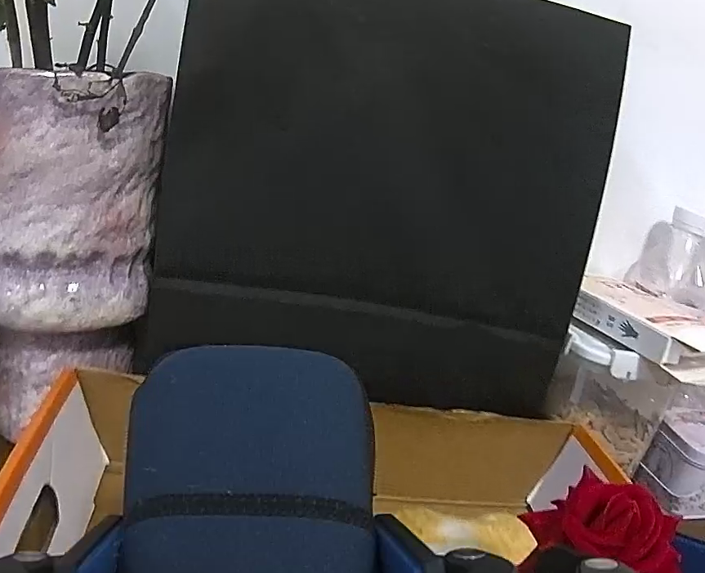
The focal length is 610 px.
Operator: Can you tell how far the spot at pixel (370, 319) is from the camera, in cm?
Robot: 34.7 centimetres
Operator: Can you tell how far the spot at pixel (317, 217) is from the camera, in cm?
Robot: 32.8 centimetres
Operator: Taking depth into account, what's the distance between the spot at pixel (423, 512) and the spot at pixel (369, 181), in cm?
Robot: 20.2 centimetres
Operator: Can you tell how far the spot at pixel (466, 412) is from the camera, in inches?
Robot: 14.2 inches
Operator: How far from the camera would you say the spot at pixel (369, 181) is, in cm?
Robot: 32.7 centimetres
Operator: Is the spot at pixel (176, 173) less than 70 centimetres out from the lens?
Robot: Yes
